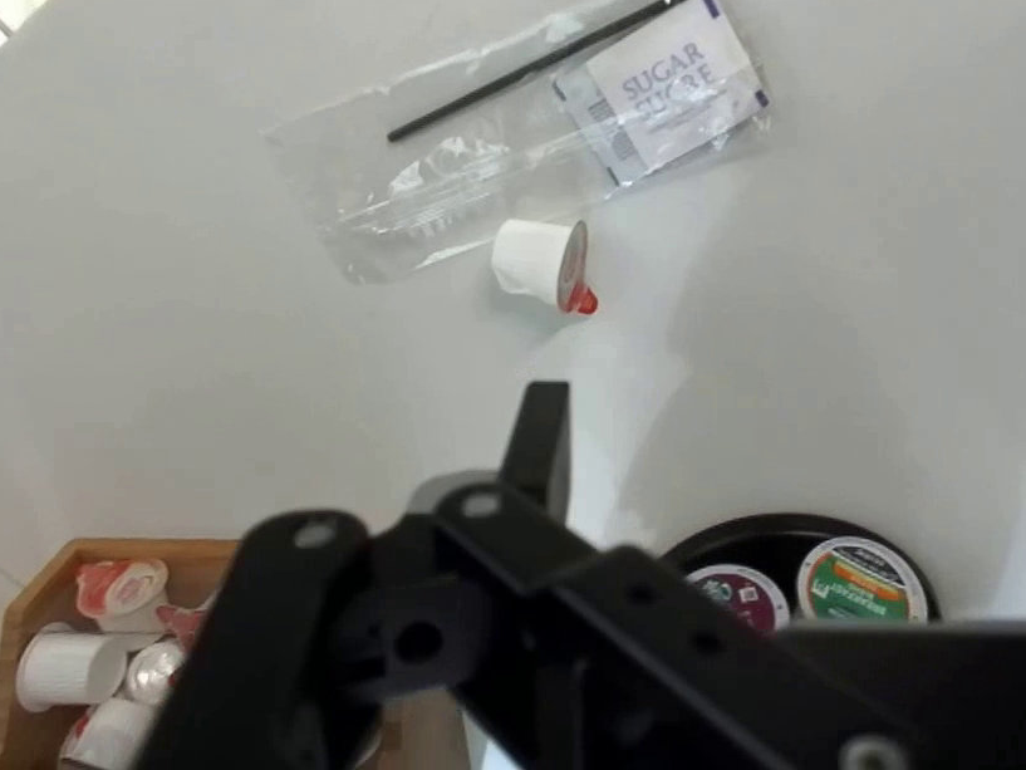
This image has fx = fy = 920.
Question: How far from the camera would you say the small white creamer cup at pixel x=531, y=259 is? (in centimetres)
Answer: 32.6

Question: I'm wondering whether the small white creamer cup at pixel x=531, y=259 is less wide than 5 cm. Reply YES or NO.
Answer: YES.

